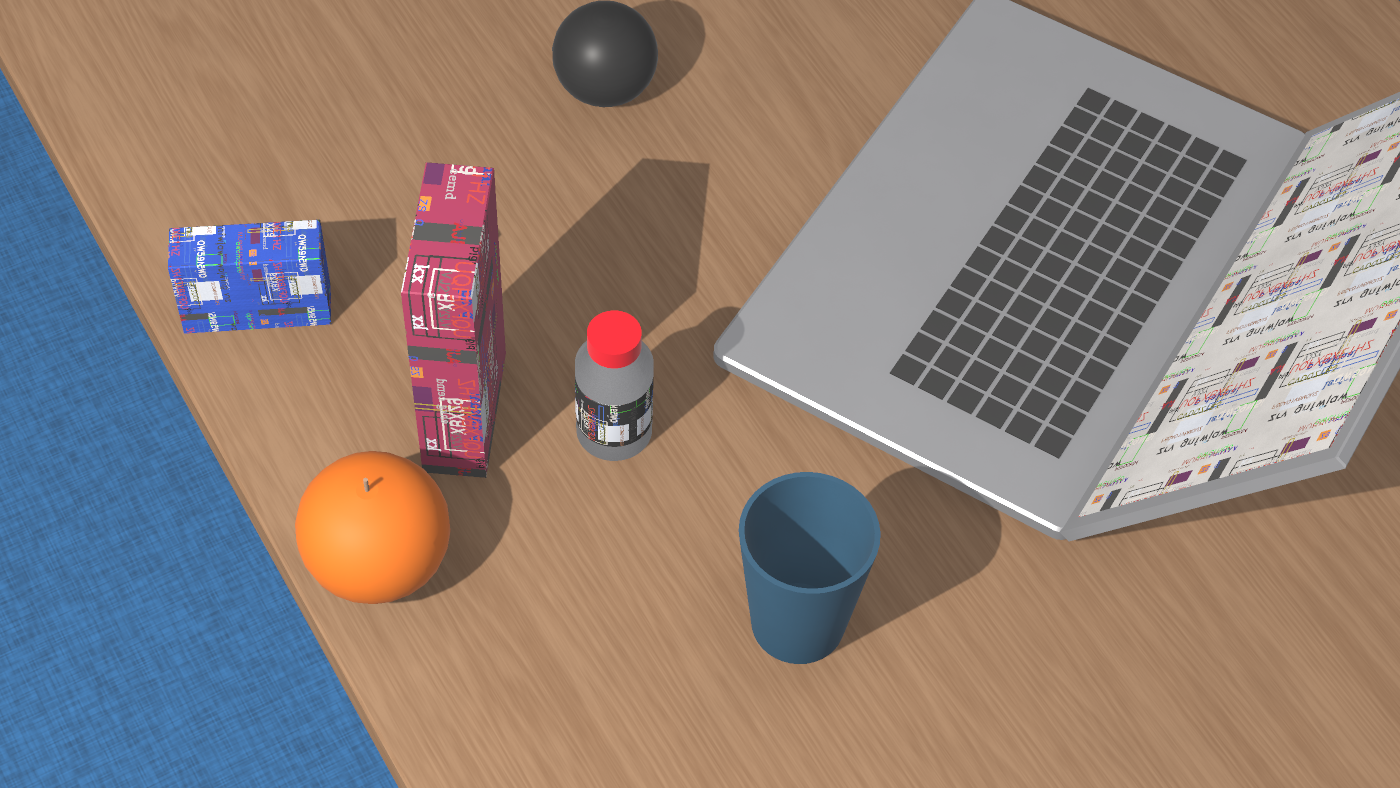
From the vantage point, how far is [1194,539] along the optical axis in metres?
1.38

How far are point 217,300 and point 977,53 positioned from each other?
1.680 feet

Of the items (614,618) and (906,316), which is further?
(906,316)

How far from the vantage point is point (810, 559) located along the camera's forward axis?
1337mm

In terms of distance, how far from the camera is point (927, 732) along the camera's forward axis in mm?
1309

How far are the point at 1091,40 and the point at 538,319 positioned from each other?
0.41 m

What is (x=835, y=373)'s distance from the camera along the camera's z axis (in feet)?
4.68

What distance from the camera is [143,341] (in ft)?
8.30

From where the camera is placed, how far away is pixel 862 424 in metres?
1.41

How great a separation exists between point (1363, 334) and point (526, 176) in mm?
529

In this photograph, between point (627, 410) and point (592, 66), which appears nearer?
point (627, 410)

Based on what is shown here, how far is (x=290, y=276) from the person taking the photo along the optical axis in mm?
1407

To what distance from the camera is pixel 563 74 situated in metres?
1.52

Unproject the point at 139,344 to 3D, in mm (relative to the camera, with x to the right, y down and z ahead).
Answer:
(-582, -51, 2526)

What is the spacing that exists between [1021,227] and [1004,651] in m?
0.29

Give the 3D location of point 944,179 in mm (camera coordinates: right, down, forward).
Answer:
(152, -133, 1511)

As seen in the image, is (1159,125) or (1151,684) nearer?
(1151,684)
